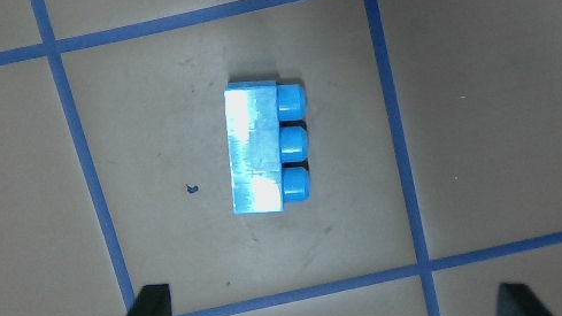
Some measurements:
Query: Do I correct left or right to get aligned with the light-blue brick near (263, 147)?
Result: left
